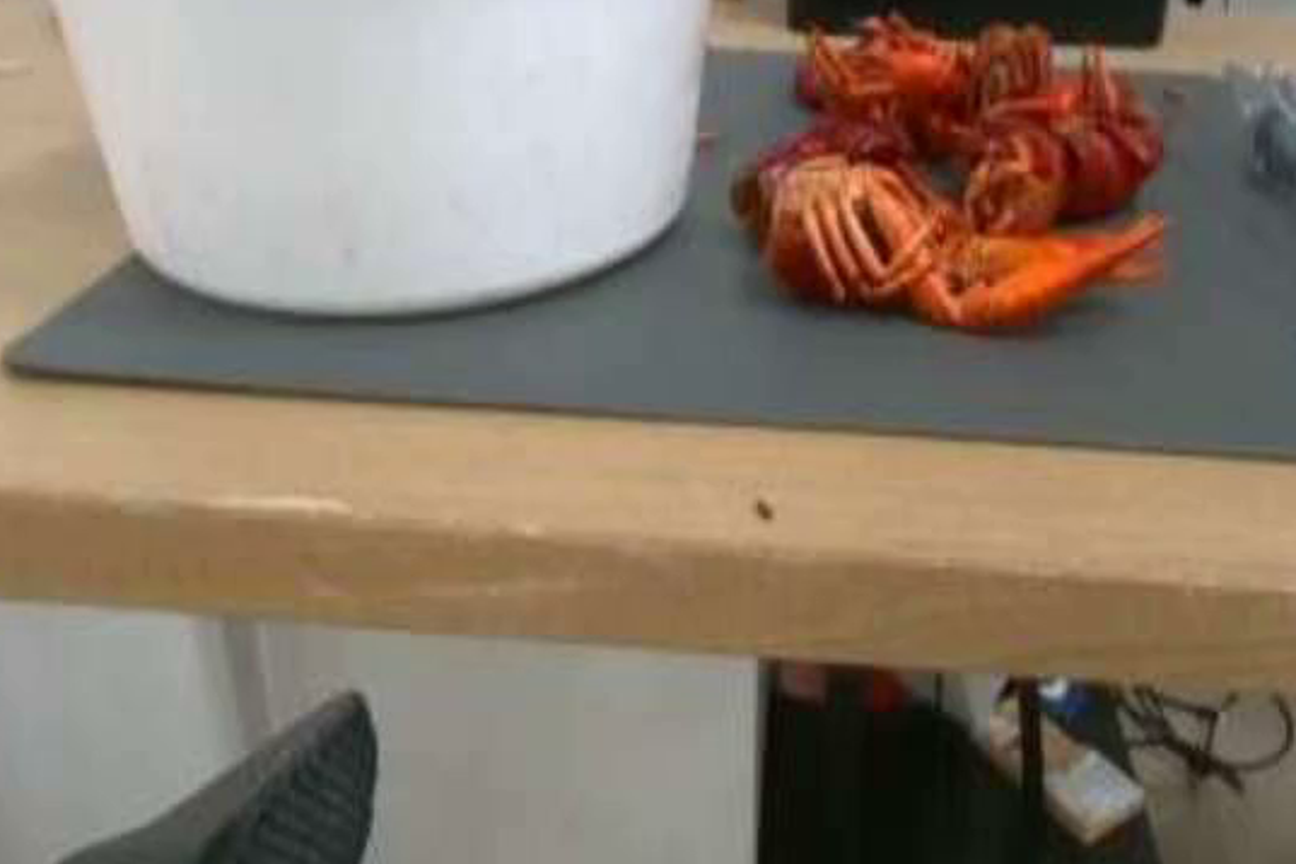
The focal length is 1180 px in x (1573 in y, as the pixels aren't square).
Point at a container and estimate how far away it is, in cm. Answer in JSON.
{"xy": [384, 49], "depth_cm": 31.1}
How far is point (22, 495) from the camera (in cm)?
29.1
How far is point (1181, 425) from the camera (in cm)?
31.7
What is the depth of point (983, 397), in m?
0.33
